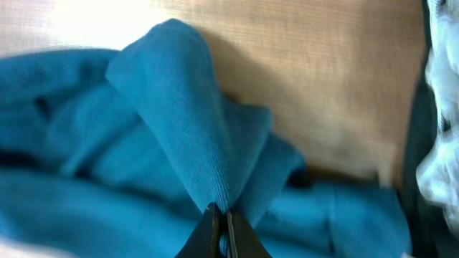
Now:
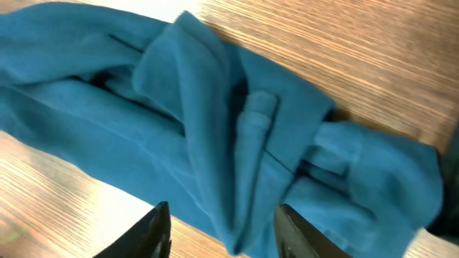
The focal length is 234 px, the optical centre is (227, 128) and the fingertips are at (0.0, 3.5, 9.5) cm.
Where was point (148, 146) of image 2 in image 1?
[141, 229]
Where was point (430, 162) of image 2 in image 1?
[393, 204]
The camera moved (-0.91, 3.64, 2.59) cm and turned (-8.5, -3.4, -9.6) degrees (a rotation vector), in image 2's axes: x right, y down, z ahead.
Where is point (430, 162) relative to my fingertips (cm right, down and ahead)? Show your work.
In image 1: (393, 204)
Lens distortion: small
Without the rotation = (393, 204) rotated by (8.5, 3.4, 9.6) degrees = (394, 197)
Disparity in x = 394 - 430 = -36 px
Pixels from centre = 394 - 227 = 167 px
Depth = (focal length · move right - pixels from centre · move ahead) / disparity = (234 · (-0.91) - 167 · 2.59) / (-36) = (-212.94 - 432.53) / (-36) = -645.47 / (-36) = 17.9 cm
Right of the camera ≈ 15.8 cm
Down from the camera ≈ 2.6 cm
Offset = (right, down, depth) - fingertips = (15.8, 2.6, 17.9) - (0.0, 3.5, 9.5) = (15.8, -0.9, 8.4) cm
Between the fingers? no
